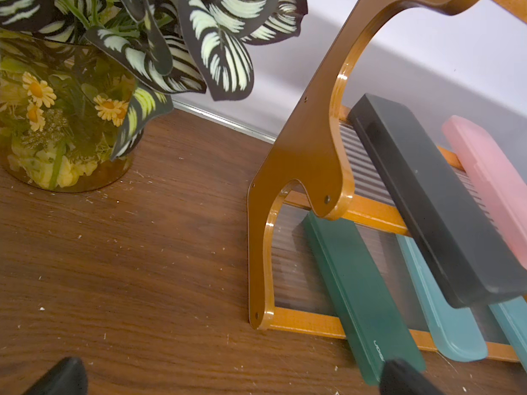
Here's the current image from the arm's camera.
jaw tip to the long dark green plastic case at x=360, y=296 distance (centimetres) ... 26.7
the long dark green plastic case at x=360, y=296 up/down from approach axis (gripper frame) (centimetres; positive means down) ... 14.7
